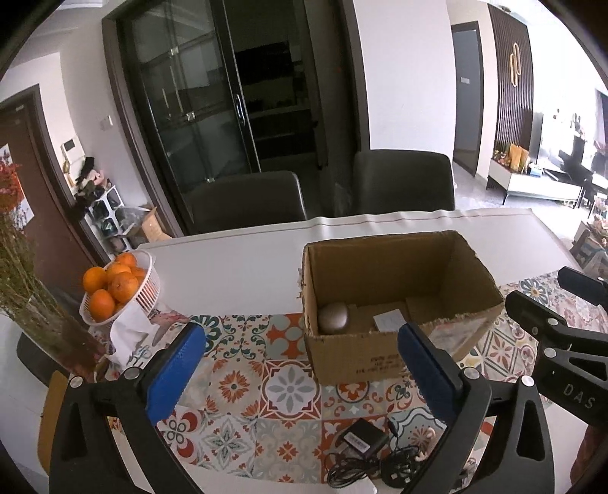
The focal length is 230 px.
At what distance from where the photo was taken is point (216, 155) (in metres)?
1.413

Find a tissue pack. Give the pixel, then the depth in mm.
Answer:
(129, 334), 294 mm

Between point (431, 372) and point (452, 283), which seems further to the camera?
point (452, 283)

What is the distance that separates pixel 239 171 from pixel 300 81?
74.35 inches

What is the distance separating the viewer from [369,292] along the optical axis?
377mm

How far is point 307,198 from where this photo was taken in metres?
2.155

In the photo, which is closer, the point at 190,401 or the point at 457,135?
the point at 190,401

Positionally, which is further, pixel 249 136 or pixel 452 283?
pixel 249 136

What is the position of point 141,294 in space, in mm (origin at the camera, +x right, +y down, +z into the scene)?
(-356, 80, 429)

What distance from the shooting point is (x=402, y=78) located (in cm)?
93.3

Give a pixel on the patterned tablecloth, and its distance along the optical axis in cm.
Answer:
(243, 384), 32.8 cm

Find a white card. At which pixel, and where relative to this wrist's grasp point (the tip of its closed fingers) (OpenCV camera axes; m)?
[390, 321], offset (0.144, 0.068, 0.222)

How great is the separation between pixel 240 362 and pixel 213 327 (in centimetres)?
10.0

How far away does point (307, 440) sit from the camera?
0.827ft

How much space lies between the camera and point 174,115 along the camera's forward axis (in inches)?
46.52

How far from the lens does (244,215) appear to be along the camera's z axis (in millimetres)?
688

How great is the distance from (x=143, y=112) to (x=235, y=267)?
1505 mm

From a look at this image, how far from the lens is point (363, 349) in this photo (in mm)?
219

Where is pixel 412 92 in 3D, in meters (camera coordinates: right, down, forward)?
(0.645, -0.961, 0.987)

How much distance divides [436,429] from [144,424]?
355mm

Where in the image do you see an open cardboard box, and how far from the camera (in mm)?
(353,361), 241 mm
